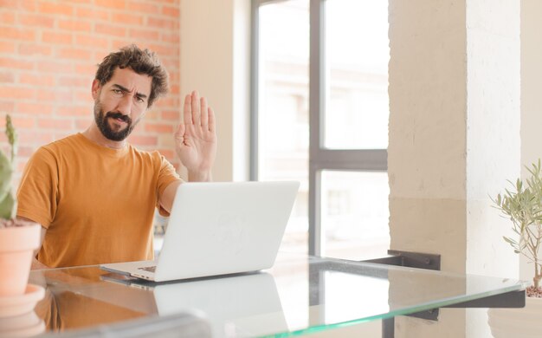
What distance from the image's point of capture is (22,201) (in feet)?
8.29

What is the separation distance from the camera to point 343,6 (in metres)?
3.77

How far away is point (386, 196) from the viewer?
3.61 meters

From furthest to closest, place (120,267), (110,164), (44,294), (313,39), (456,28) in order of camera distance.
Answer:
(313,39), (110,164), (456,28), (120,267), (44,294)

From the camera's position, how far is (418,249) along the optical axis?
8.04ft

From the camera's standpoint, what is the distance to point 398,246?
99.3 inches

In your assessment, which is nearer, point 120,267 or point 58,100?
point 120,267

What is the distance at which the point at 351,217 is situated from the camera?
3.88m

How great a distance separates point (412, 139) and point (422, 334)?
659 millimetres

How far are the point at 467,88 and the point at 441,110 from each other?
116 mm

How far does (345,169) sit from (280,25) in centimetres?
102

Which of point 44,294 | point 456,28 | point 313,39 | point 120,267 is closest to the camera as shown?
point 44,294

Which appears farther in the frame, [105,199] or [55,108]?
[55,108]

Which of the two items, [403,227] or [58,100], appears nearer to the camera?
[403,227]

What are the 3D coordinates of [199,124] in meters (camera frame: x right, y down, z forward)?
(-0.27, -0.17, 2.76)

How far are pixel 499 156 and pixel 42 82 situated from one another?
8.19 ft

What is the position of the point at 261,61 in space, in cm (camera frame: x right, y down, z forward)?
(-6, -62, 416)

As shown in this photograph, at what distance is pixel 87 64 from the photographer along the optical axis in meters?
4.02

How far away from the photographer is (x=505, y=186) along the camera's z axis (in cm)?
245

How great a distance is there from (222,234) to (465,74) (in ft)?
3.46

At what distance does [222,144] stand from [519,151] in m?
2.01

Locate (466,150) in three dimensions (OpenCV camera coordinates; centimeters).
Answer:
(62, -6, 230)

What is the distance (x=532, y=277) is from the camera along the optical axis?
2639 mm
